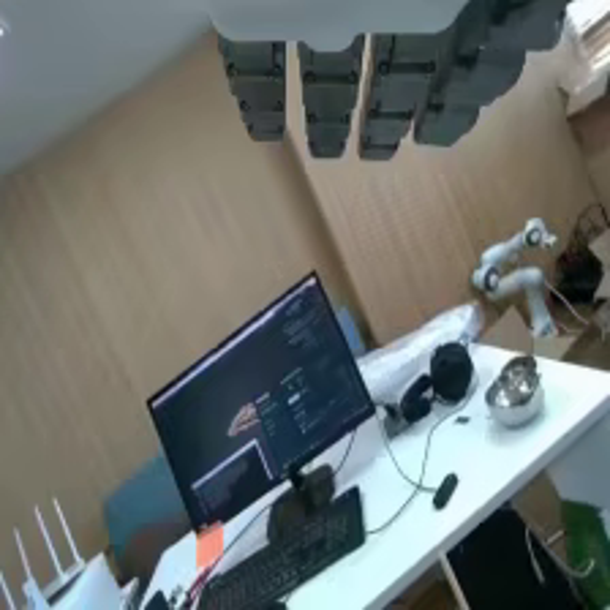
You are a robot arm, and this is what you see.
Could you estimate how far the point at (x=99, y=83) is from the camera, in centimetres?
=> 234.1 cm.
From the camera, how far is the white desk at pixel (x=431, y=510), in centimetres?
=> 69.9 cm.
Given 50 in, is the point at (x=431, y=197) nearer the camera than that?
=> No.
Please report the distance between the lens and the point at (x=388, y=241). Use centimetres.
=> 253.3 cm.
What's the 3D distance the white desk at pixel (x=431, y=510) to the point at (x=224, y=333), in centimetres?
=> 212.4 cm.
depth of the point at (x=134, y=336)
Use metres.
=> 2.596 m.
